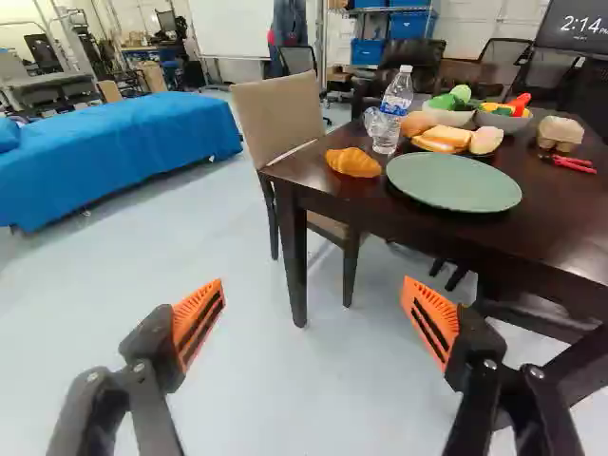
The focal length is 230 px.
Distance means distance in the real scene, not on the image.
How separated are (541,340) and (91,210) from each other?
2.826 m

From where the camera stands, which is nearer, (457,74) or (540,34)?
(457,74)

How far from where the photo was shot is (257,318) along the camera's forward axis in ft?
3.505

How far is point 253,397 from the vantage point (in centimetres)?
83.6

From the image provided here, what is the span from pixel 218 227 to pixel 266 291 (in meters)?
0.649

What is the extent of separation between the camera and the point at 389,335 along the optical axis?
1004 millimetres

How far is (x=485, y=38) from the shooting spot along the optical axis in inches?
118.09

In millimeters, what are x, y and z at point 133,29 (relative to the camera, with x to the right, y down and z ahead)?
(-4134, -4772, 5093)

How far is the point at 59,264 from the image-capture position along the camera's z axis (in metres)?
1.303

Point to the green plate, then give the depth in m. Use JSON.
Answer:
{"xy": [455, 183], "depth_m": 0.485}

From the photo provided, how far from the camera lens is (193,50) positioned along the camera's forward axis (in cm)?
493.5

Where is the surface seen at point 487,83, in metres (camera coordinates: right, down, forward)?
(0.882, -0.773, 1.128)

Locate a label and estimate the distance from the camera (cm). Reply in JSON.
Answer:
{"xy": [396, 104], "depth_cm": 53.7}

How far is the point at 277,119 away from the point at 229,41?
4.569m

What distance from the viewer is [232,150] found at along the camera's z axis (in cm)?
219.8

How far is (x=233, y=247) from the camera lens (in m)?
1.412

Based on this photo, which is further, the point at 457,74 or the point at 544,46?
the point at 544,46

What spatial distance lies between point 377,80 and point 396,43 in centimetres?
51.8

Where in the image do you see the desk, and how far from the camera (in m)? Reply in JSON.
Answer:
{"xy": [560, 214], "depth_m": 0.411}

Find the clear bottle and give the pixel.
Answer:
[387, 138]
